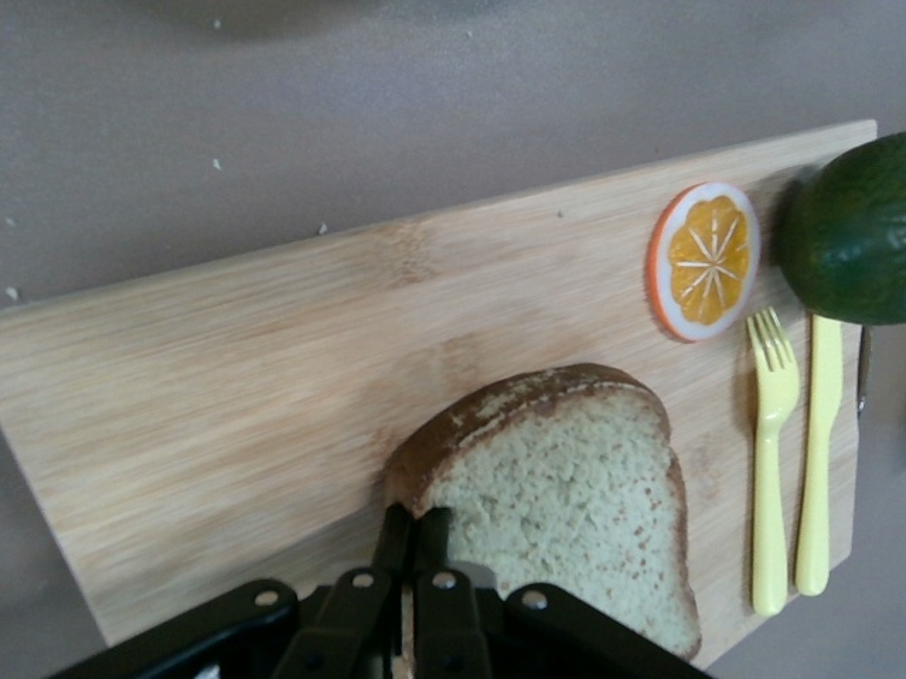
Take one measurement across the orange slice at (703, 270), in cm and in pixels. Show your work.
True span ≈ 5.6 cm
Endpoints: (703, 184), (703, 338)
Span in pixels = 338 − 184 = 154 px
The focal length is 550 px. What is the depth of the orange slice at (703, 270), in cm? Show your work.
Depth = focal length × true span ÷ span in pixels = 550 × 5.6 ÷ 154 = 20.0 cm
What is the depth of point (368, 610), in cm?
10.8
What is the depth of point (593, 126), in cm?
18.7
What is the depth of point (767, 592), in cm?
25.9
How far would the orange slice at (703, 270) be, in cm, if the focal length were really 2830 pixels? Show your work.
Depth = focal length × true span ÷ span in pixels = 2830 × 5.6 ÷ 154 = 102.9 cm
